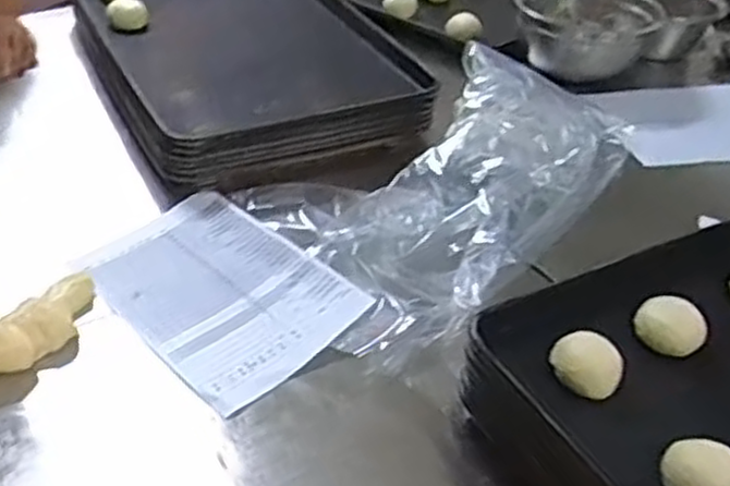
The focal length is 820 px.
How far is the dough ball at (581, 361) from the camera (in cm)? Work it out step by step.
Edges: (549, 362), (624, 362)
Physical span ≈ 6.5 cm
Span in pixels = 624 - 549 = 75 px
Distance = focal length × physical span / span in pixels = 820 × 6.5 / 75 = 71.1 cm
